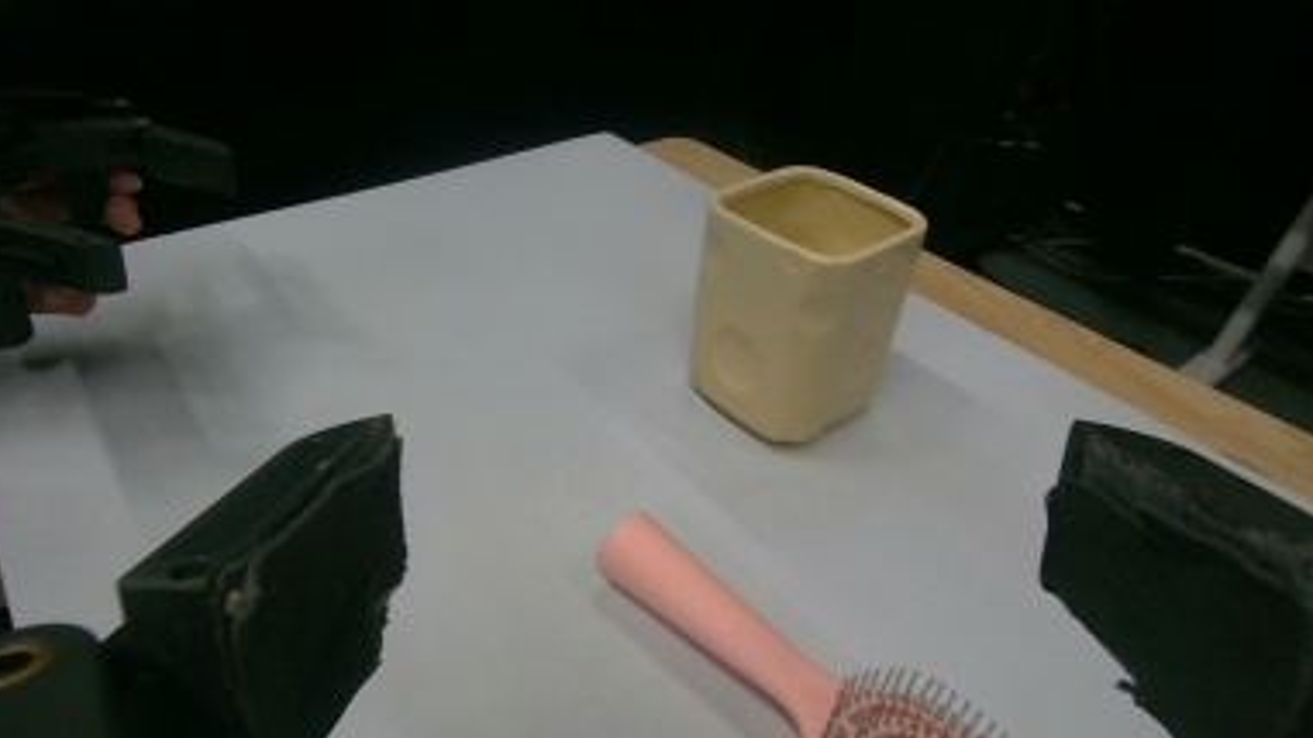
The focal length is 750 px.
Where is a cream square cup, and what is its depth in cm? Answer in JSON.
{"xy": [839, 287], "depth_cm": 31.3}
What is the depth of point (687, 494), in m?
0.35
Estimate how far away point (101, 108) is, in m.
0.35
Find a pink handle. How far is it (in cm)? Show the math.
Position in the image: (649, 567)
Endpoints: (611, 532), (824, 718)
Size in the image = √((824 − 611)² + (718 − 532)²) = 283 px
Physical size ≈ 10.2 cm
Distance = focal length × physical size / size in the image = 750 × 10.2 / 283 = 27.0 cm
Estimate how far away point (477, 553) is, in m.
0.32
